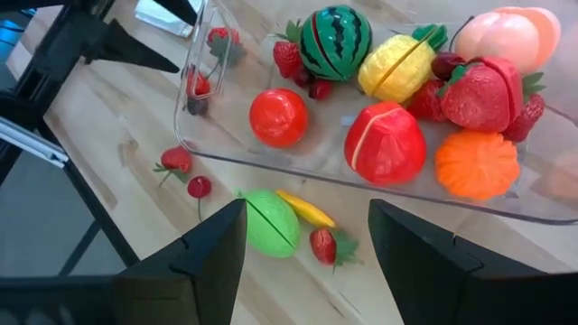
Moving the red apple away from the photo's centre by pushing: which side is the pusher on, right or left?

left

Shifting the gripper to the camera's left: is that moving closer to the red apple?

no

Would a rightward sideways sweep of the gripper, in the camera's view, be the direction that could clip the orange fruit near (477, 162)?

yes

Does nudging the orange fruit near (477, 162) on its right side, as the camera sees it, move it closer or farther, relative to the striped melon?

closer

